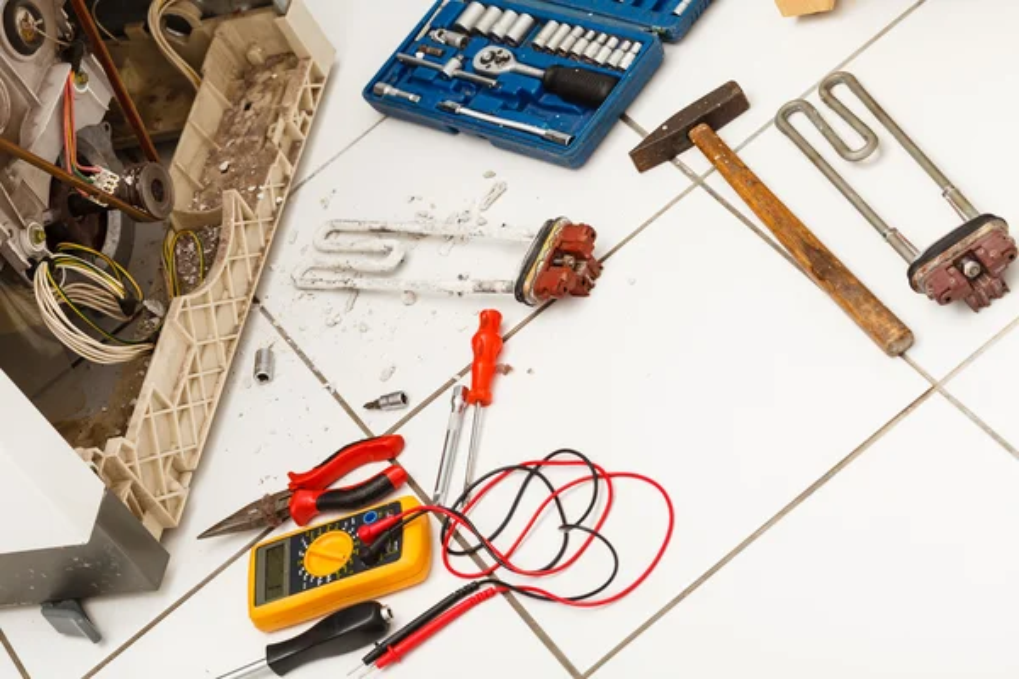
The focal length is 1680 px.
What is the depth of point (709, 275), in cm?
120.9
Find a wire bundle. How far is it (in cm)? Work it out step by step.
Pixel: (85, 299)
Opposite edges: (53, 255), (129, 359)
Size in the image = √((129 − 53)² + (359 − 255)²) = 129 px
True size ≈ 9.7 cm
Distance from the camera = focal length × true size / size in the image = 1680 × 9.7 / 129 = 126.3 cm
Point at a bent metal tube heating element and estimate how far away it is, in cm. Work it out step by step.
Pixel: (388, 252)
Opposite edges: (303, 262), (598, 262)
Size in the image = 598 − 303 = 295 px
True size ≈ 22.3 cm
Distance from the camera = focal length × true size / size in the image = 1680 × 22.3 / 295 = 127.0 cm
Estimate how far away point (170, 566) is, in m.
1.227
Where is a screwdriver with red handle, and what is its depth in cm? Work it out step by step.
Pixel: (483, 377)
Opposite edges: (467, 484), (491, 309)
Size in the image = √((491 − 467)² + (484 − 309)²) = 177 px
True size ≈ 12.8 cm
Distance from the camera = focal length × true size / size in the image = 1680 × 12.8 / 177 = 121.5 cm
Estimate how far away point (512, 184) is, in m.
1.325
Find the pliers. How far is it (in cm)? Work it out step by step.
Pixel: (318, 489)
Opposite edges: (199, 538), (401, 452)
Size in the image = √((401 − 199)² + (538 − 452)²) = 220 px
True size ≈ 15.8 cm
Distance from the camera = focal length × true size / size in the image = 1680 × 15.8 / 220 = 120.7 cm
